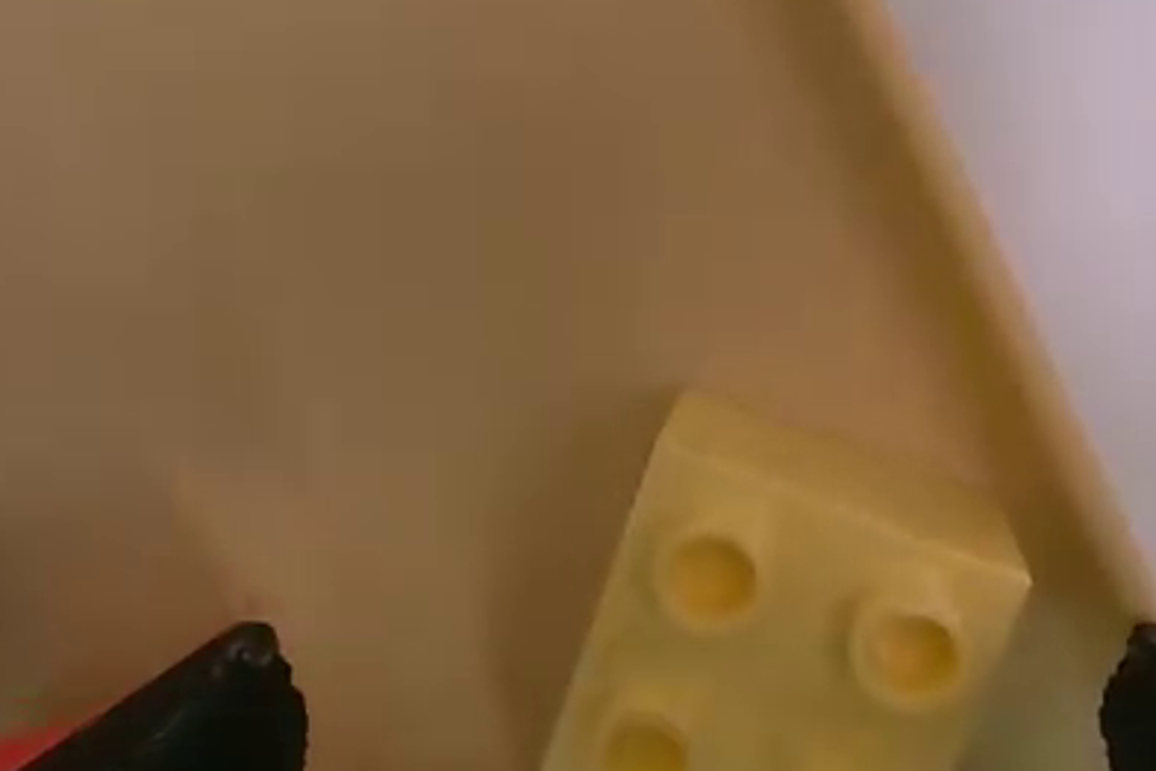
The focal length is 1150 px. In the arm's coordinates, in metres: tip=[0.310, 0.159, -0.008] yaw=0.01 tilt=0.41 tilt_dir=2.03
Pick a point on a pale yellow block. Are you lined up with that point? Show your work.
Pale yellow block: pixel (769, 704)
Where the gripper would land: (695, 689)
Offset right in the picture: about 0.006 m
Offset up in the picture: about -0.001 m
Picture right, in the arm's axes = (cos(yaw), sin(yaw)) = (cos(0.01), sin(0.01)) = (1.000, 0.010)
Picture up, in the arm's axes = (-sin(yaw), cos(yaw)) = (-0.010, 1.000)
Move = offset right * picture right + offset up * picture up = 0.006 * (1.000, 0.010) + (-0.001) * (-0.010, 1.000) = (0.006, -0.001) m
Target = tip + move = (0.310, 0.159) + (0.006, -0.001) = (0.316, 0.158) m
Distance to move = sqrt(0.006^2 + (-0.001)^2) = 0.006 m
Lined up (within 0.02 m)? 0.006 < 0.02, so yes
